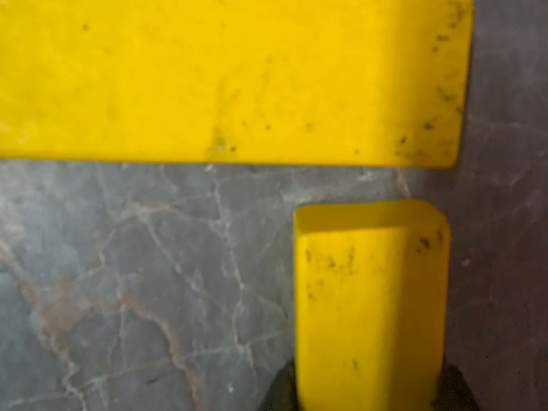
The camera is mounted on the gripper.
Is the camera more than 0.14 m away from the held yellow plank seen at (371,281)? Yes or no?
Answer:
No
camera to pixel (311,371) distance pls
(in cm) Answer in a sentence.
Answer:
The z-distance from the camera to pixel (311,371) is 8.9 cm.
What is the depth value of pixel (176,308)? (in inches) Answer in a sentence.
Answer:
The camera sees pixel (176,308) at a depth of 3.9 in.
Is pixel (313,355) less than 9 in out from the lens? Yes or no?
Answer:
Yes
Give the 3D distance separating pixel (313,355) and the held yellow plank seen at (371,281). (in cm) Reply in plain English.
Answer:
Straight-line distance, pixel (313,355) to the held yellow plank seen at (371,281): 1.8 cm.
